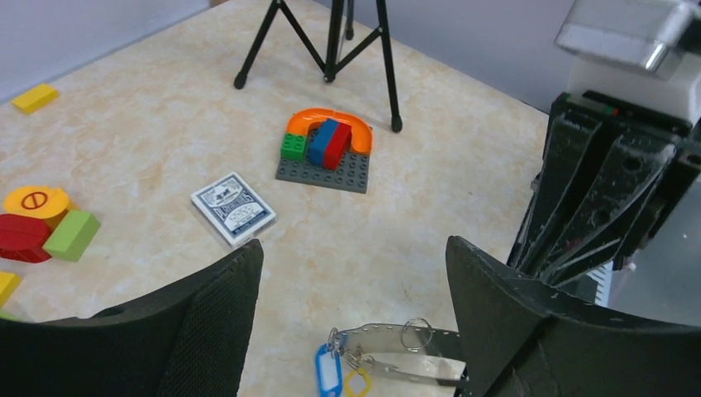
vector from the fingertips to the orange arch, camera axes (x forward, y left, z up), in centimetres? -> (38.0, 7.2, 13.6)
